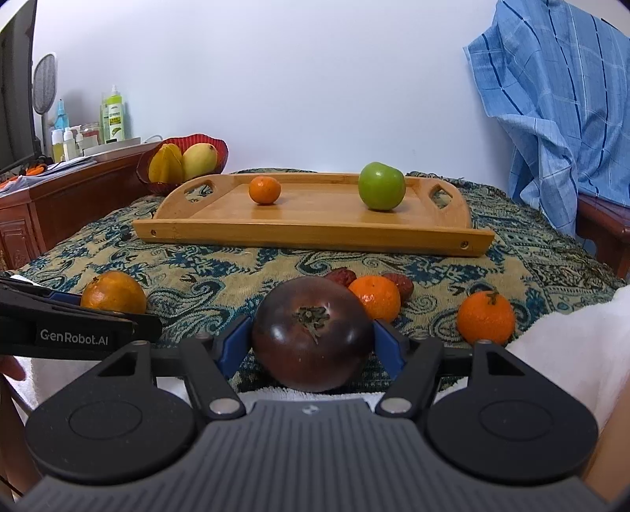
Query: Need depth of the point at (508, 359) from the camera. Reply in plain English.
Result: Roughly 6.9 centimetres.
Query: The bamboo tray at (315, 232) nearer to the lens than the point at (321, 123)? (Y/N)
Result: Y
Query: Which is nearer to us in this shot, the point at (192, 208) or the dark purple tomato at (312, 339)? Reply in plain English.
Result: The dark purple tomato at (312, 339) is nearer the lens.
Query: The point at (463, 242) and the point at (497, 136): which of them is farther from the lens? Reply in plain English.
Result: The point at (497, 136) sits farther back.
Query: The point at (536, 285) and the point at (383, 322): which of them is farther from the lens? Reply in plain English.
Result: The point at (536, 285) is the farther one.
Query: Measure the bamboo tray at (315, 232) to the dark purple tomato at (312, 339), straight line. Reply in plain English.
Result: It's about 16.0 centimetres.
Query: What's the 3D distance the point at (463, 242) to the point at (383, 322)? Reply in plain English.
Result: I get 16.5 centimetres.
